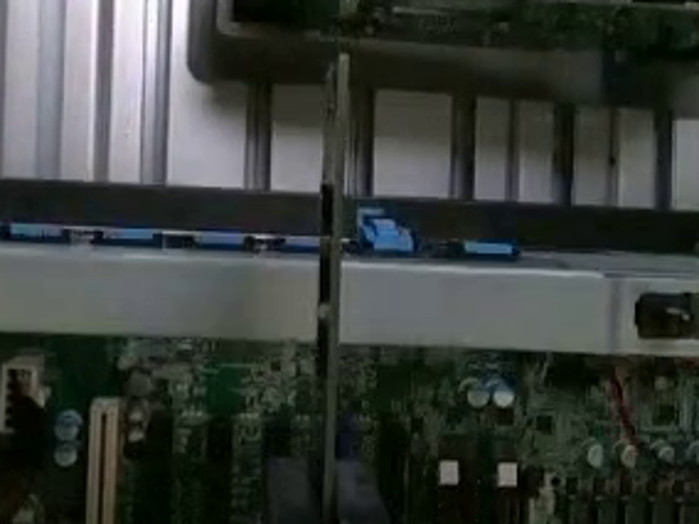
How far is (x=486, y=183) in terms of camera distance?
38.1 cm

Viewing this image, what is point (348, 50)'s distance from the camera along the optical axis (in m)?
0.36

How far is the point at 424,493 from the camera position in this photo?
36.3 cm

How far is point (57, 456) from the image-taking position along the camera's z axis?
1.097ft

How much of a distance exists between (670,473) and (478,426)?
0.248 ft

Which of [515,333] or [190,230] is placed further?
[190,230]

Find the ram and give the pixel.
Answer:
[331,227]

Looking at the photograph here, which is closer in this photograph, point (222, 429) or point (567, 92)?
point (222, 429)

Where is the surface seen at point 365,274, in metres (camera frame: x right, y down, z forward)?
(0.003, 0.002, 0.202)

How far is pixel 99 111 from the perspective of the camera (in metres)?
0.35

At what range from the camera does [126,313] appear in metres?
0.19

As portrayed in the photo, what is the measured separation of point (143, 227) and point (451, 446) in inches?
5.42

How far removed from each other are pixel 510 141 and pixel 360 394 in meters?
0.11

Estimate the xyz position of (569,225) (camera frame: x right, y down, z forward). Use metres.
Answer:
(0.080, -0.014, 0.367)

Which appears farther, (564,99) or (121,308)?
(564,99)

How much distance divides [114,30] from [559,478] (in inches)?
9.21

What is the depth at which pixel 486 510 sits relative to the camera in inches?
14.44

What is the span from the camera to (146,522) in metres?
0.35
